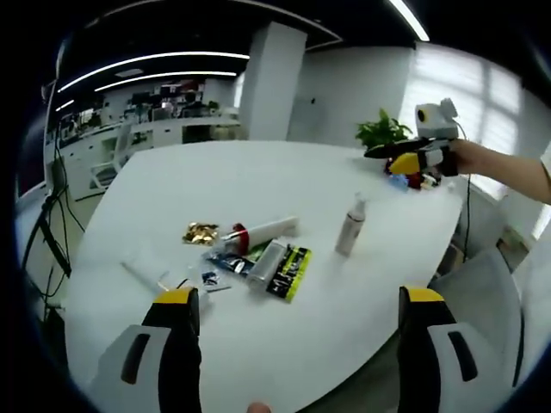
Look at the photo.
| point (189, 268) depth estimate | 9.6 inches |
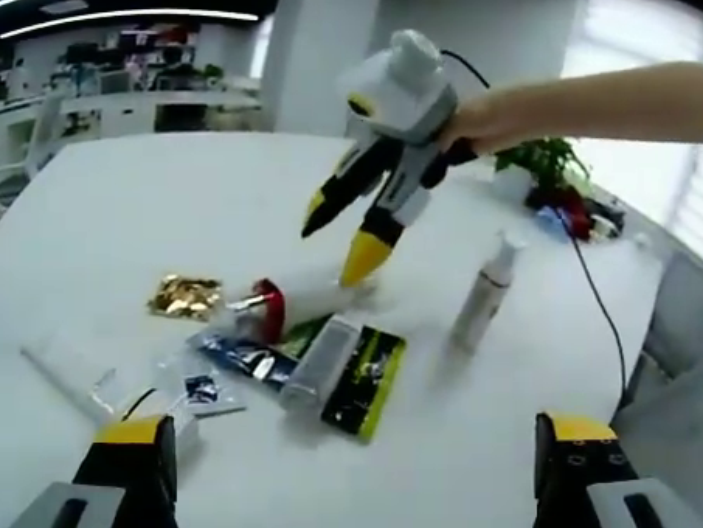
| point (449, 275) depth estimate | 17.3 inches |
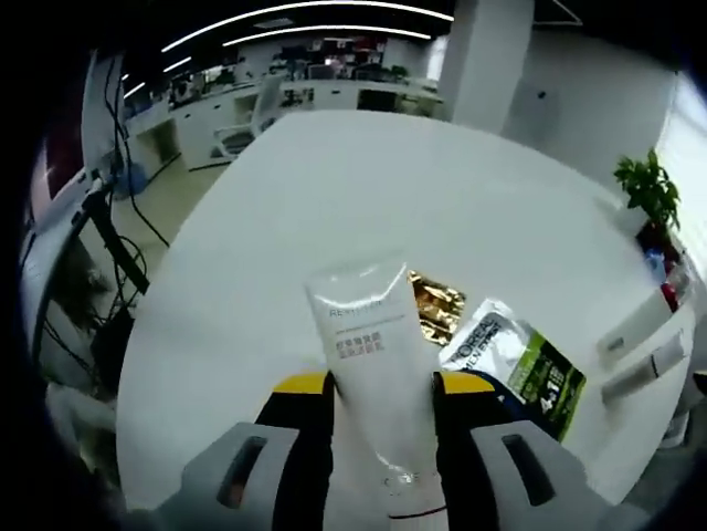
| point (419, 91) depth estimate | 76.4 inches |
